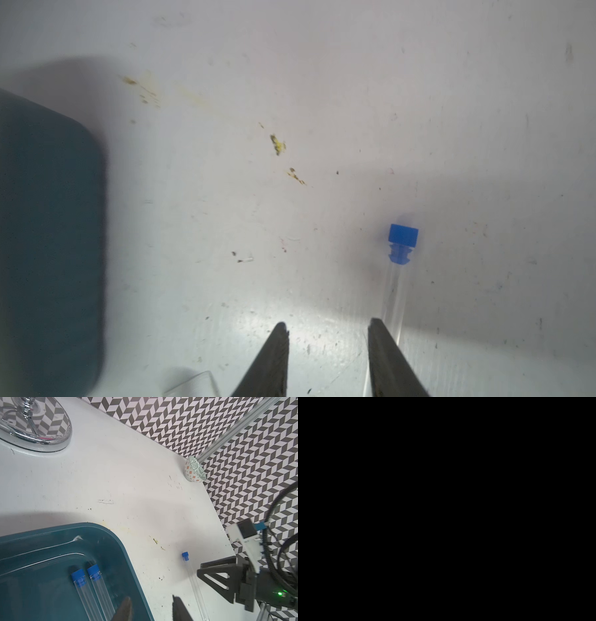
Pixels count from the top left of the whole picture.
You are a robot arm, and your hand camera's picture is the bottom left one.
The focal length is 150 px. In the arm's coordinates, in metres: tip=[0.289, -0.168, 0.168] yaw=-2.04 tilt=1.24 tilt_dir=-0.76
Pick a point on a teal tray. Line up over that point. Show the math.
Teal tray: at (121, 549)
Where the gripper would land: (66, 618)
Error right in the image ≈ 0.035 m
Error up in the image ≈ 0.074 m
Image right, in the arm's axes = (cos(yaw), sin(yaw)) = (cos(-2.04), sin(-2.04)) = (-0.452, -0.892)
Image up, in the arm's axes = (-sin(yaw), cos(yaw)) = (0.892, -0.452)
Move = error right * image right + error up * image up = 0.035 * (-0.452, -0.892) + 0.074 * (0.892, -0.452) = (0.050, -0.065) m
Target = tip + move = (0.289, -0.168) + (0.050, -0.065) = (0.339, -0.233) m
Distance to move = sqrt(0.050^2 + (-0.065)^2) = 0.082 m
Already lined up (within 0.02 m)? 0.082 >= 0.02, so no
